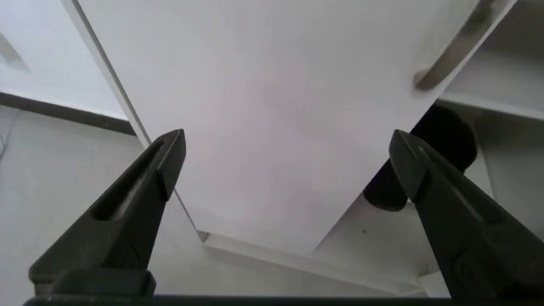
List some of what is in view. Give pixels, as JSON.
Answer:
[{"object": "handle", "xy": [450, 51]}]

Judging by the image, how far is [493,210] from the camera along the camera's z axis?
7.7 cm

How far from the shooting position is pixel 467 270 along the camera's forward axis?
0.076m

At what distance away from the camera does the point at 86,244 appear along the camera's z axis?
0.219ft

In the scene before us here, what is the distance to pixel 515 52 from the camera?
0.843ft

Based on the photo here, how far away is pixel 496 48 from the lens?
279mm

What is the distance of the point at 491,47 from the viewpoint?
0.938 ft

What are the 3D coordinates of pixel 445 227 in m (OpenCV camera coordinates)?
(0.055, 0.023, 0.086)

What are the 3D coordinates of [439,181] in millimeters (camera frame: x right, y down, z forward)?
(55, 9, 90)

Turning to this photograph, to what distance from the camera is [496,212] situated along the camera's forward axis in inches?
3.00

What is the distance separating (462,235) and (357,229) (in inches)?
20.46

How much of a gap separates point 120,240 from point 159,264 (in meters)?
0.643

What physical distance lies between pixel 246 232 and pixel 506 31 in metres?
0.503

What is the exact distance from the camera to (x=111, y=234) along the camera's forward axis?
0.228 feet
